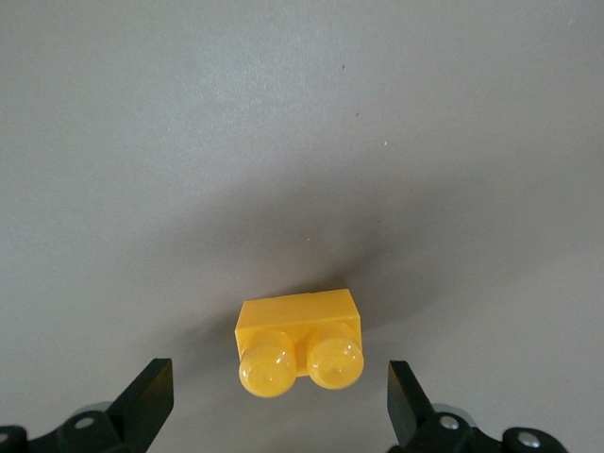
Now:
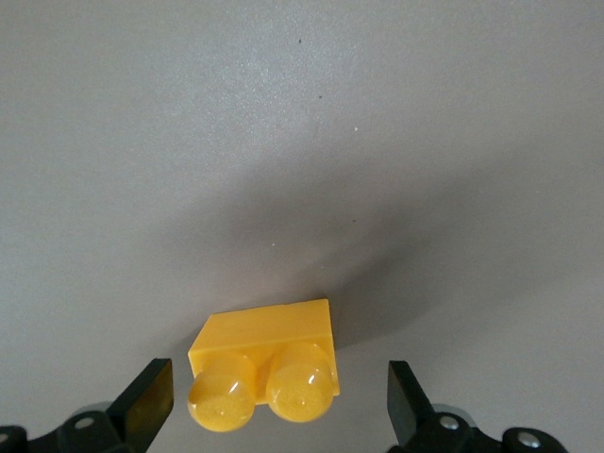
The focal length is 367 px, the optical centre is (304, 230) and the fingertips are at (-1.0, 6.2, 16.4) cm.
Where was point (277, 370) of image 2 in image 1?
[316, 344]
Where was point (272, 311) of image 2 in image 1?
[301, 298]
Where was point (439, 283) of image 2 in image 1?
[445, 276]
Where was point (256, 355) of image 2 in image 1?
[294, 333]
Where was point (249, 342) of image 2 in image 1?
[288, 321]
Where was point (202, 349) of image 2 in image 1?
[247, 327]
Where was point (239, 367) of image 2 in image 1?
[280, 342]
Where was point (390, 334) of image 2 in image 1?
[403, 321]
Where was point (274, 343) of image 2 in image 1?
[309, 322]
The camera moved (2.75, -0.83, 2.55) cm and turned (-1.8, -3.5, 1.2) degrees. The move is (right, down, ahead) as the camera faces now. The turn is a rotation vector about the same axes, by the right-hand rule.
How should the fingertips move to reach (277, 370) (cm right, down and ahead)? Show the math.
Same point in image 1: (316, 344)
Lens distortion: small
Without the rotation = (316, 344) rotated by (1.8, 3.5, -1.2) degrees = (341, 331)
Disparity in x = 341 - 277 = 64 px
Pixels from centre = 341 - 304 = 37 px
Depth = (focal length × move right - pixels from centre × move ahead) / disparity = (367 × 2.75 - 37 × 2.55) / 64 = (1009.25 - 94.35) / 64 = 914.9 / 64 = 14.3 cm
Right of the camera = (x - centre x) × depth / focal length = (277 - 304) × 14.3 / 367 = -1.1 cm
Down from the camera = (y - centre y) × depth / focal length = (370 - 230) × 14.3 / 367 = 5.5 cm
Offset = (right, down, depth) - fingertips = (-1.1, 5.5, 14.3) - (-1.0, 6.2, 16.4) = (-0.1, -0.7, -2.1) cm
Between the fingers? yes
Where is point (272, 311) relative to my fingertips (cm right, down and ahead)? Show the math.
Same point in image 1: (301, 298)
Lens distortion: small
Without the rotation = (301, 298) rotated by (1.8, 3.5, -1.2) degrees = (325, 286)
Disparity in x = 325 - 272 = 53 px
Pixels from centre = 325 - 304 = 21 px
Depth = (focal length × move right - pixels from centre × move ahead) / disparity = (367 × 2.75 - 21 × 2.55) / 53 = (1009.25 - 53.55) / 53 = 955.7 / 53 = 18.0 cm
Right of the camera = (x - centre x) × depth / focal length = (272 - 304) × 18.0 / 367 = -1.6 cm
Down from the camera = (y - centre y) × depth / focal length = (311 - 230) × 18.0 / 367 = 4.0 cm
Offset = (right, down, depth) - fingertips = (-1.6, 4.0, 18.0) - (-1.0, 6.2, 16.4) = (-0.6, -2.2, 1.6) cm
Between the fingers? no
